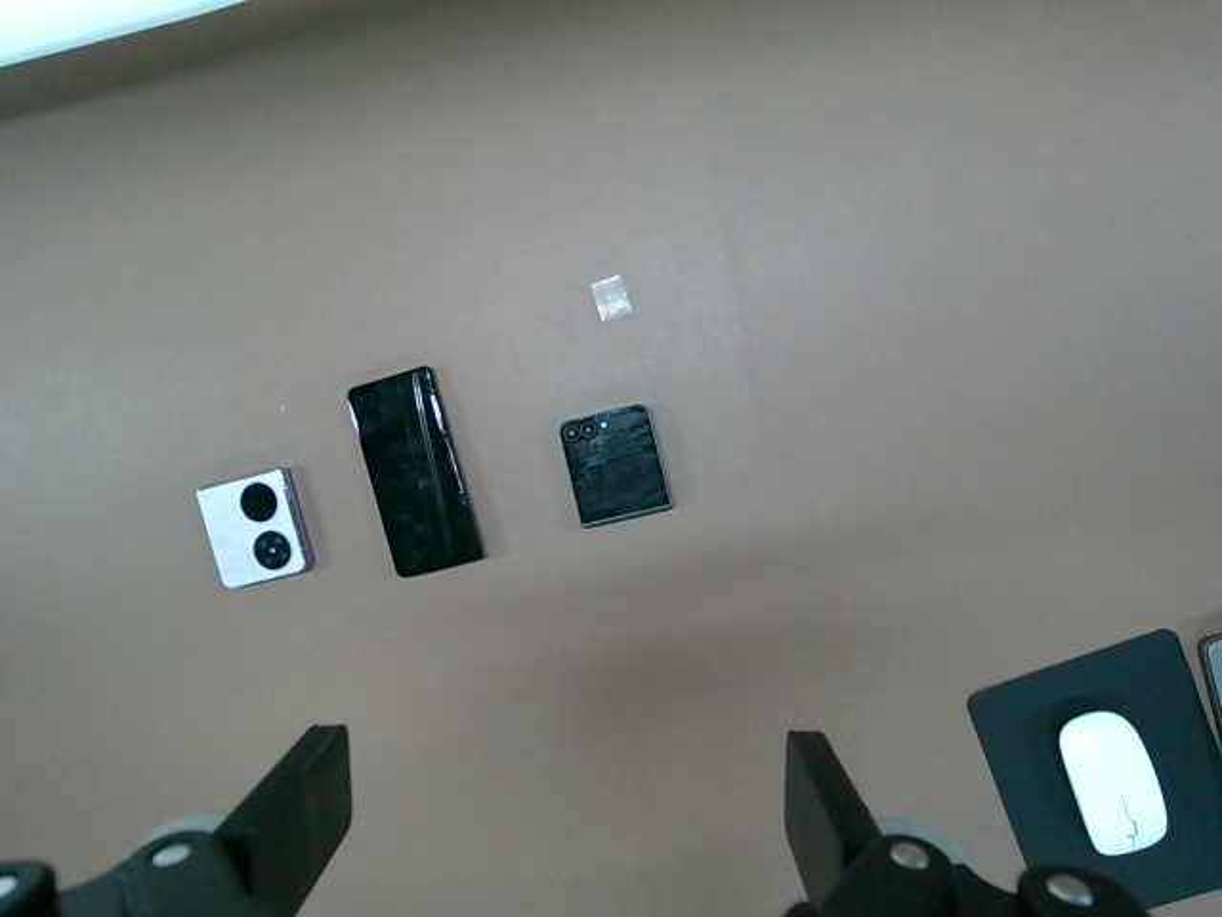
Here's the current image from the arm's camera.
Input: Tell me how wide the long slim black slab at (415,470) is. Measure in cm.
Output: Something like 7.1 centimeters.
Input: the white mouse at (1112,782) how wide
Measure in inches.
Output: 2.3 inches or so.
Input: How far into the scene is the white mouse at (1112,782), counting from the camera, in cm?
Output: It's 54.1 centimeters away.
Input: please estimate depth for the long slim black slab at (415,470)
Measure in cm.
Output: Depth: 58.1 centimeters.
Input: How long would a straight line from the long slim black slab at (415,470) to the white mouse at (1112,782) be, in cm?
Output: Approximately 57.3 centimeters.
